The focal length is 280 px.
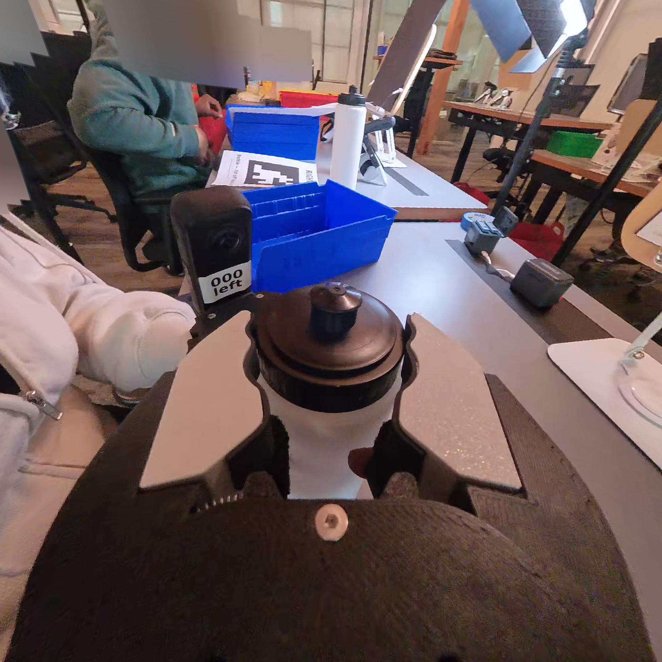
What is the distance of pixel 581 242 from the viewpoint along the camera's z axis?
8.246 feet

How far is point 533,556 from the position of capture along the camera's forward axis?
50 millimetres

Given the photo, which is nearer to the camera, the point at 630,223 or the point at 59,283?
the point at 59,283

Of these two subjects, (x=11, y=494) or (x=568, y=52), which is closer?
(x=11, y=494)

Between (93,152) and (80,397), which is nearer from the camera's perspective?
(80,397)

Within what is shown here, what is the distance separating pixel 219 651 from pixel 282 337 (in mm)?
83

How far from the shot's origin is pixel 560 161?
158.2cm

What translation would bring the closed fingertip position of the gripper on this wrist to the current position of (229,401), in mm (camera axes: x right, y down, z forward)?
(-27, 28, -66)

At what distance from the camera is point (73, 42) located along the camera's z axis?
83.8 cm

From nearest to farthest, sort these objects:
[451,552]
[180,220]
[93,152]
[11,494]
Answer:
[451,552]
[180,220]
[11,494]
[93,152]

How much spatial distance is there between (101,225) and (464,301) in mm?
2689

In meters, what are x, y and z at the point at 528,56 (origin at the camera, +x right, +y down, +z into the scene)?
(0.489, -0.680, 0.687)

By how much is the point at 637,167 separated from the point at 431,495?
2163 mm

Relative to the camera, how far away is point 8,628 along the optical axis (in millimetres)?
183

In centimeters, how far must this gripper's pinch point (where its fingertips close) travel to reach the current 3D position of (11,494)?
26.2

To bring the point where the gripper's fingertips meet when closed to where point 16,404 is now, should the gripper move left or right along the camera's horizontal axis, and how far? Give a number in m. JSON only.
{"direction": "left", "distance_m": 0.202}

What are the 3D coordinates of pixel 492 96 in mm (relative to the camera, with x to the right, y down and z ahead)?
(1460, -2120, 2505)

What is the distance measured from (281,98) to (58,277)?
1822 millimetres

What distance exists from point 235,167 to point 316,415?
35.39 inches

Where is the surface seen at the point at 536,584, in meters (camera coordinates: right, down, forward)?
(0.032, 0.040, 0.043)

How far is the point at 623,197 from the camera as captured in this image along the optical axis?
4.582ft

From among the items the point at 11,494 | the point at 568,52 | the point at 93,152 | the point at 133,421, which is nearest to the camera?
the point at 133,421

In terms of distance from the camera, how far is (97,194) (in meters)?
2.504

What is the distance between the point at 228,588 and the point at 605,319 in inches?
26.60

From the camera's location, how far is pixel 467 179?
3.487 metres

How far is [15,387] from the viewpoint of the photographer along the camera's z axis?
19.4 centimetres

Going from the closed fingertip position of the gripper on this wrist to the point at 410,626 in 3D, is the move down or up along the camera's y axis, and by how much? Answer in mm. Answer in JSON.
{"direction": "down", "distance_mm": 50}
